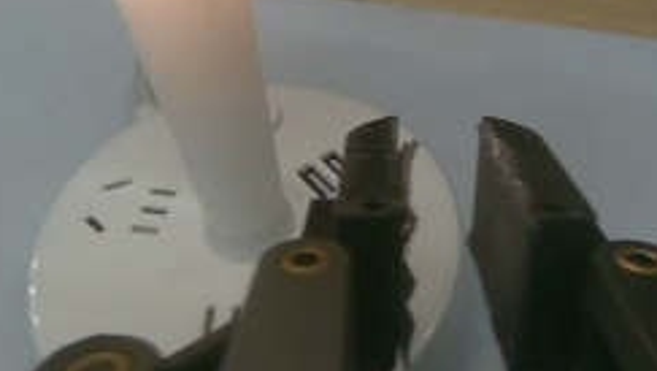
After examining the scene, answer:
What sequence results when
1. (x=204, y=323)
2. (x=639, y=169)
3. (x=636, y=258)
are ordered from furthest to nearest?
(x=639, y=169) > (x=204, y=323) > (x=636, y=258)

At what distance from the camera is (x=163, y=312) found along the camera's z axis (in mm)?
151

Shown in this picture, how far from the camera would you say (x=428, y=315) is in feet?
0.484

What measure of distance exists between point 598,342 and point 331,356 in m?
0.035

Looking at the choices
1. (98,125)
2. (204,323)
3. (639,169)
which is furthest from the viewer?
(98,125)

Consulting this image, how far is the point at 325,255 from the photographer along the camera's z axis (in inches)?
2.89

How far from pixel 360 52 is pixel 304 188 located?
10.7 centimetres

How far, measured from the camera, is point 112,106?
0.242 meters

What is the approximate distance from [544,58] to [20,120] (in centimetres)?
22.0

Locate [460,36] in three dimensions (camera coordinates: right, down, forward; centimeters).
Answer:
(6.1, -6.9, 26.3)

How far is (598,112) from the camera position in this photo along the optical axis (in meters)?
0.231

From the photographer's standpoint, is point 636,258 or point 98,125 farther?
point 98,125

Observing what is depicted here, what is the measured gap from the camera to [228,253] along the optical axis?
6.18 inches

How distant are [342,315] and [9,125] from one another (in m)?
0.218

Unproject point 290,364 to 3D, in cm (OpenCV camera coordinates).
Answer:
(-0.3, 1.6, 5.6)

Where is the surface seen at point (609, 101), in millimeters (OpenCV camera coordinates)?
(117, -35, 234)

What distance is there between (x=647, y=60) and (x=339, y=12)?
144 millimetres

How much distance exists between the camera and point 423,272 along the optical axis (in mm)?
154

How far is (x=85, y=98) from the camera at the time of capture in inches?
9.68

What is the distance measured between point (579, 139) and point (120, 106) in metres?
0.183

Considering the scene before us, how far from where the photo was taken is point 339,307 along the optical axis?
0.211 ft

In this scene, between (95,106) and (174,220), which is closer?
(174,220)
